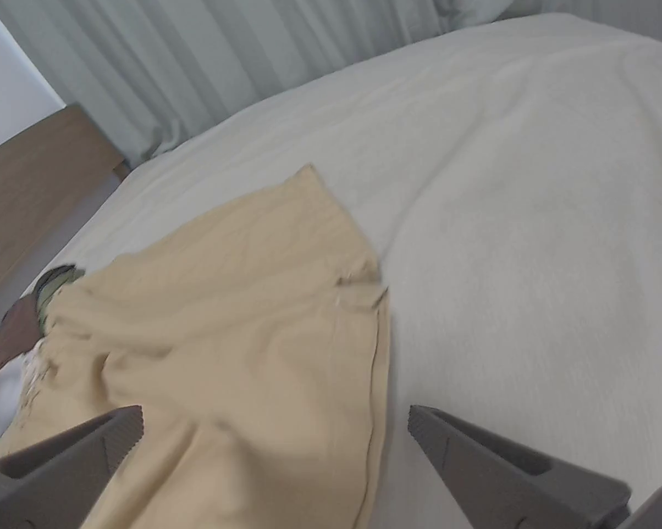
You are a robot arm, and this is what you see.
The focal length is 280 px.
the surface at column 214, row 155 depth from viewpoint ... 64 centimetres
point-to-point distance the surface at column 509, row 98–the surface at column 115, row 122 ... 142 centimetres
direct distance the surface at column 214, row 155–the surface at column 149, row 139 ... 74 centimetres
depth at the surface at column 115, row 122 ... 97 centimetres
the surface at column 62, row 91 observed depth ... 81 centimetres
